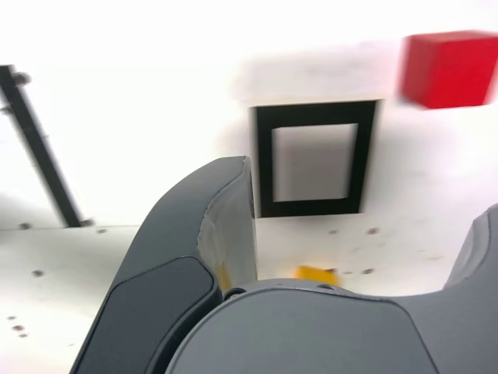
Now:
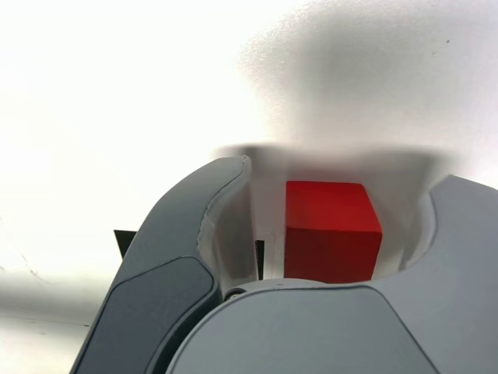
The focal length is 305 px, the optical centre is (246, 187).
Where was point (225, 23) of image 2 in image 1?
out of view
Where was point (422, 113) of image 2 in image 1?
out of view
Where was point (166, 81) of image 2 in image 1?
out of view
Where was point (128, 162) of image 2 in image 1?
[280, 33]
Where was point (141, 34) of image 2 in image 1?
out of view
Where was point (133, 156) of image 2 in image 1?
[285, 26]
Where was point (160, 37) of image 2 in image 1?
out of view
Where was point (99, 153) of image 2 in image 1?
[255, 27]
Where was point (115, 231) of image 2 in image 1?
[253, 109]
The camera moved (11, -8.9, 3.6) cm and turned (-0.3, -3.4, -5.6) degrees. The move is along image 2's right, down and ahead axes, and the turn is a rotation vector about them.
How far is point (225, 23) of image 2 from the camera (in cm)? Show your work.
Same point in image 1: out of view, so can't triangulate
Depth: about 12.6 cm
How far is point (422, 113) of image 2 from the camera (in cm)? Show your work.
Same point in image 1: out of view, so can't triangulate
Depth: about 13.6 cm
